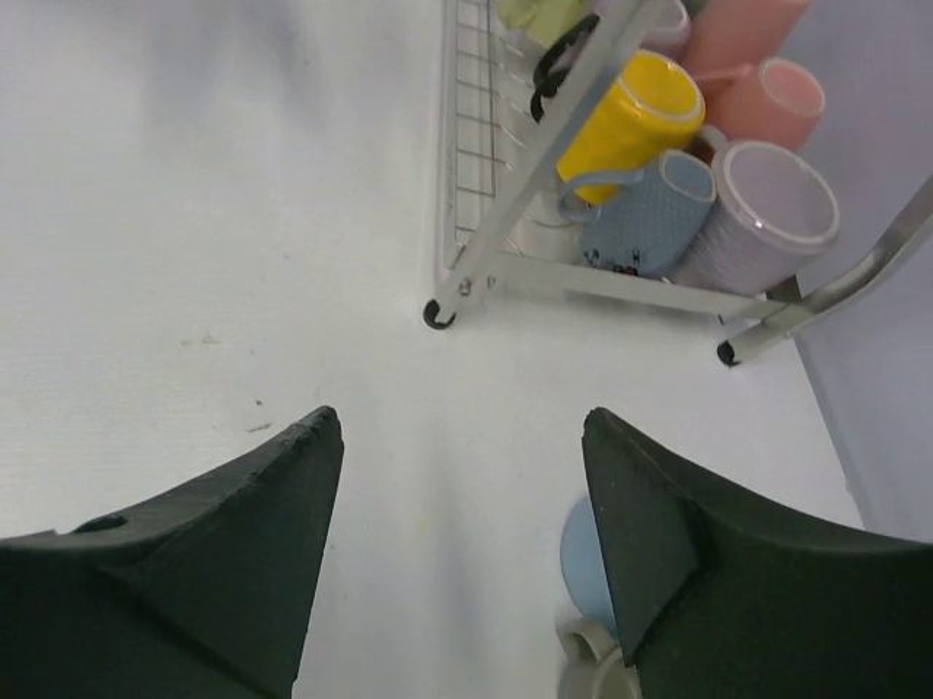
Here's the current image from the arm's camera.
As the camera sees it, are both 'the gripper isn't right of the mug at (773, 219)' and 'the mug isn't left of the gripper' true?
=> Yes
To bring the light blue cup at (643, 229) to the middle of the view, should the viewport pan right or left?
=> Right
